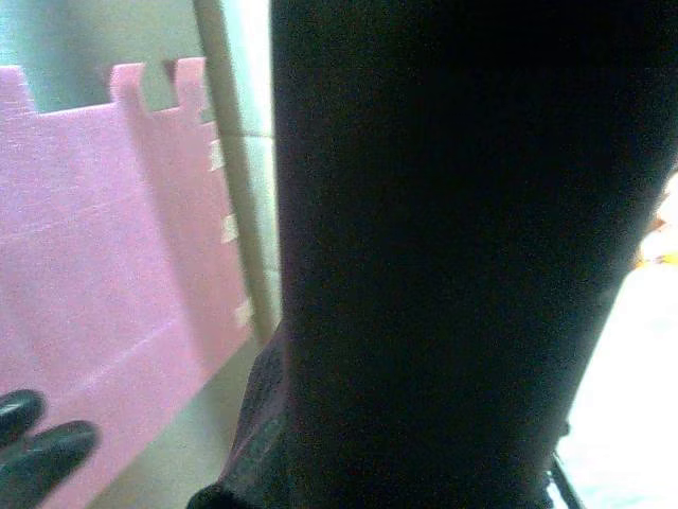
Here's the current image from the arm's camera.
Estimate depth: the surface at (532, 417). Answer in meters. Roughly is fine. Tell me briefly. Somewhere near 0.06 m.
depth of the surface at (400, 373)
Answer in meters. Roughly is fine. Answer in a sentence. It's 0.06 m away.
Guess how far the surface at (144, 376) is from the lens. Answer in meters. Roughly is fine. Tell me briefly. Somewhere near 0.47 m.
Please estimate how far the surface at (125, 35) lies from the surface at (400, 373). Answer in meters. Roughly is fine. Tell me briefly. About 0.45 m, straight-line.
